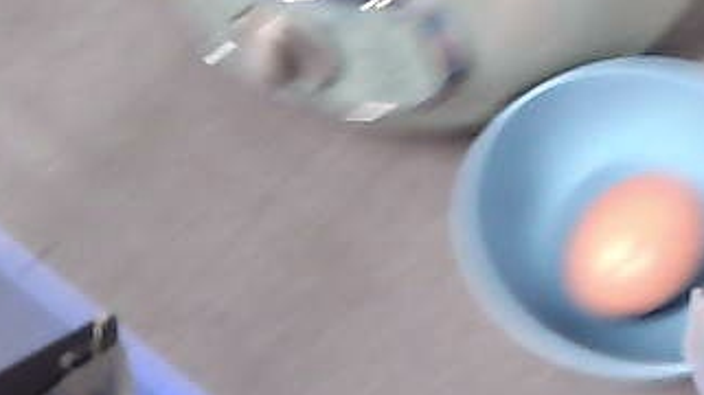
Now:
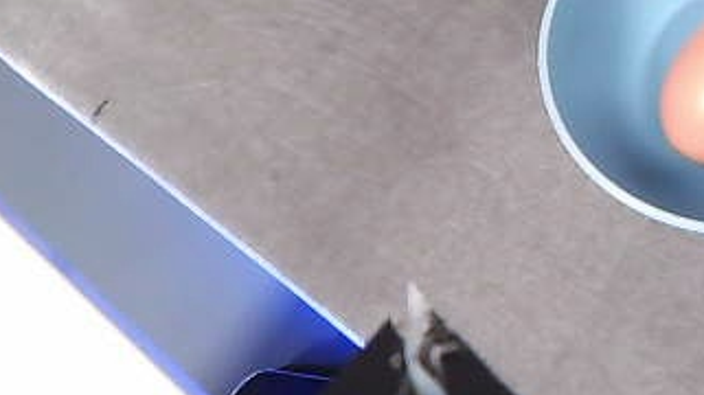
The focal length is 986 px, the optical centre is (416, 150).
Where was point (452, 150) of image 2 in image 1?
[378, 303]
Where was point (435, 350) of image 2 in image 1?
on the gripper
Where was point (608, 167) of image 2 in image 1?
[523, 316]
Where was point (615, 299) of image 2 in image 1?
out of view
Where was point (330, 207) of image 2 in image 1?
[260, 357]
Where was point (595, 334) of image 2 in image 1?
out of view
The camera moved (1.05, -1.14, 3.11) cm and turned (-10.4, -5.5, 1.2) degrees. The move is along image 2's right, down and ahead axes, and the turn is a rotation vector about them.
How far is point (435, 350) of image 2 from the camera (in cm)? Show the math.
In image 1: it moves with the camera, so can't triangulate
Depth by eye ≈ 11.8 cm
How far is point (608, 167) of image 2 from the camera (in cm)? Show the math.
In image 1: (523, 316)
Lens distortion: small
Corrected for the turn = (523, 316) rotated by (10.4, 5.5, -1.2) degrees = (620, 133)
Shift in y = 133 − 167 = -34 px
Pixels from centre = 133 − 150 = -17 px
Depth = (focal length × move down − pixels from centre × move ahead) ÷ shift = (986 × (-1.14) − (-17) × 3.11) ÷ (-34) = (-1124.04 − (-52.87)) ÷ (-34) = -1071.17 ÷ (-34) = 31.5 cm
